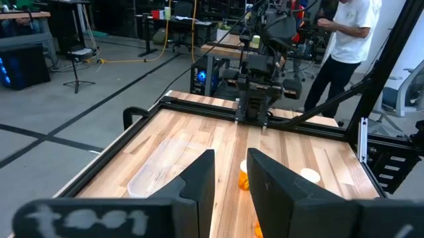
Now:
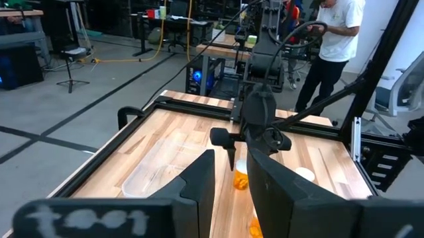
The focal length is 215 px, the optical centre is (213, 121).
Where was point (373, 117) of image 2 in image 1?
[380, 117]
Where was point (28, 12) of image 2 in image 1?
[35, 13]
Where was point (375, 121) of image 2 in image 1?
[382, 122]
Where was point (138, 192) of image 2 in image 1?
[143, 191]
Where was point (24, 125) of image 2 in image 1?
[31, 125]
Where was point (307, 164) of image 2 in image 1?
[312, 165]
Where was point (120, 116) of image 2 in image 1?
[126, 116]
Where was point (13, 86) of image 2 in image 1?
[21, 87]
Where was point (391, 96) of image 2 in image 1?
[398, 96]
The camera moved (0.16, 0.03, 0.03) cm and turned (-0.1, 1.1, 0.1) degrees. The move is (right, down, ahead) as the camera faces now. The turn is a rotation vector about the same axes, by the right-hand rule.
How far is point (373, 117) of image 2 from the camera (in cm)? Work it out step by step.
Same point in image 1: (380, 117)
Lens distortion: small
With the camera's turn undone = (380, 117) rotated by (0.1, -1.1, -0.1) degrees = (373, 116)
Disparity in y = 116 − 117 = -1 px, too small to triangulate
Depth ≈ 251.8 cm
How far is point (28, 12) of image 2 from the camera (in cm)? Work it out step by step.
Same point in image 1: (35, 13)
Lens distortion: small
With the camera's turn undone = (35, 13) rotated by (0.1, -1.1, -0.1) degrees = (28, 11)
Disparity in y = 11 − 12 = -1 px, too small to triangulate
Depth ≈ 283.8 cm
